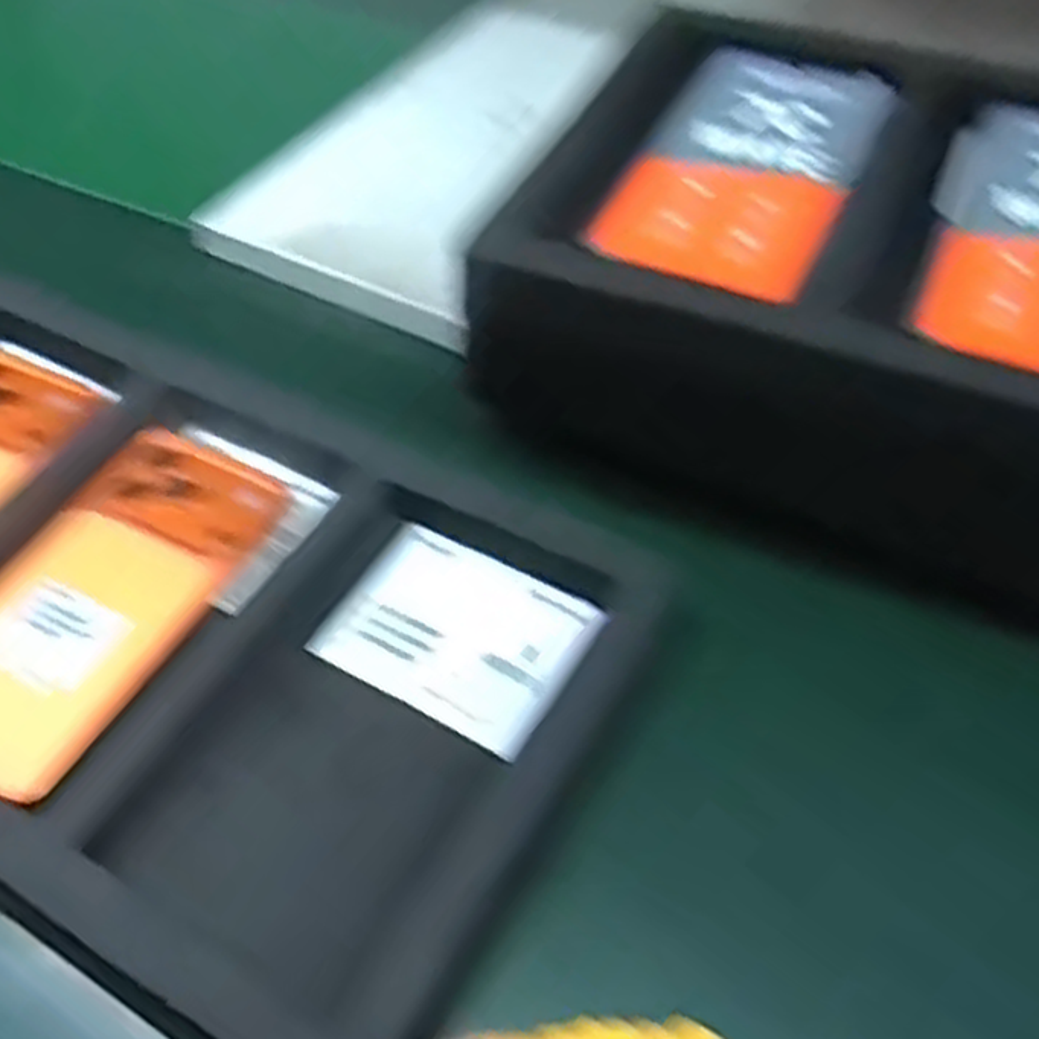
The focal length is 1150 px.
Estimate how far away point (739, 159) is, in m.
0.453
